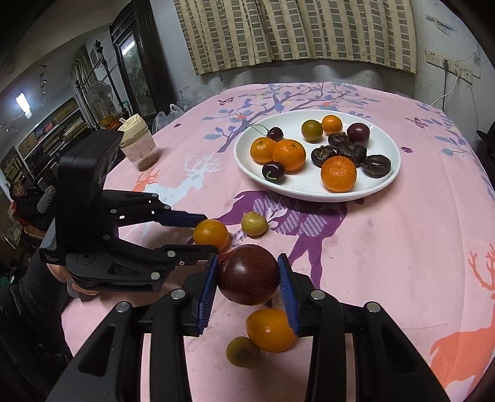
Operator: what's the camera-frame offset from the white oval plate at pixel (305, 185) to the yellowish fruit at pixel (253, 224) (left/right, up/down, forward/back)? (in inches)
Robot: 2.6 left, 1.8 down and 1.5 back
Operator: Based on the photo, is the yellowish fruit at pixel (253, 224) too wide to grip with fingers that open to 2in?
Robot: no
